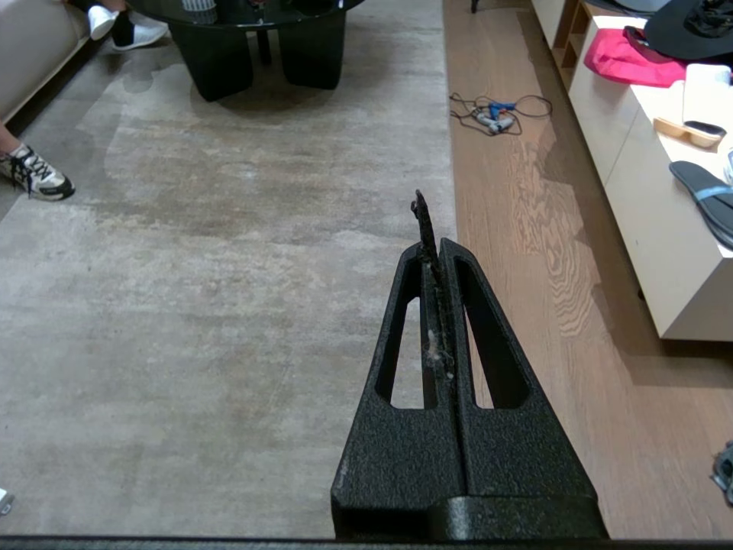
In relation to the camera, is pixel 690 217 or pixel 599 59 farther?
pixel 599 59

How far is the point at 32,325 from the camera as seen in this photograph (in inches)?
52.33

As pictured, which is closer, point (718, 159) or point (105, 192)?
point (718, 159)

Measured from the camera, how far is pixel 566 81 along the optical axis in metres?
2.048

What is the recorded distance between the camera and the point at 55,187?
1612 mm

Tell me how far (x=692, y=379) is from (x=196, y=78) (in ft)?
6.366

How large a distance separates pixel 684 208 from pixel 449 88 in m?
1.279

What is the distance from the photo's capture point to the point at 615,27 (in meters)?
1.611

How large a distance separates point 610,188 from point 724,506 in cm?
90.8

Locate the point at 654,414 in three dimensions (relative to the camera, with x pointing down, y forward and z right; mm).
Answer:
(337, 1138, 695)

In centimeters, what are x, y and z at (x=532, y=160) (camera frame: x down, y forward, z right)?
(-41.8, 178.7, 61.3)

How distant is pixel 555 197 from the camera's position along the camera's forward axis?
1.655 metres

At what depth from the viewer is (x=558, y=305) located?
1.355 meters

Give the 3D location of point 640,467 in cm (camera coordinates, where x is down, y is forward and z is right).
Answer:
(43.3, 105.6, 61.5)

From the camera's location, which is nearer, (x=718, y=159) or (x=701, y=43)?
(x=718, y=159)

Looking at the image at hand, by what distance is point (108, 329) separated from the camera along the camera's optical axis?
4.328 feet

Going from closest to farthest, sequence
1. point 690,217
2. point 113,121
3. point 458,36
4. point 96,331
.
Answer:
1. point 690,217
2. point 96,331
3. point 113,121
4. point 458,36

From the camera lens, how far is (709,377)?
120.1 cm

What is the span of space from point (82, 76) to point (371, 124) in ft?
4.167

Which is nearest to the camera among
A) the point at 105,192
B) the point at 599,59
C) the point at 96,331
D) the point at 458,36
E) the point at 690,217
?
the point at 690,217

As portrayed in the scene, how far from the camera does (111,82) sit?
212.8 cm

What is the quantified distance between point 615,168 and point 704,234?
1.701 ft

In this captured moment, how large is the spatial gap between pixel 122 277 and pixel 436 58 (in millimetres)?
1656
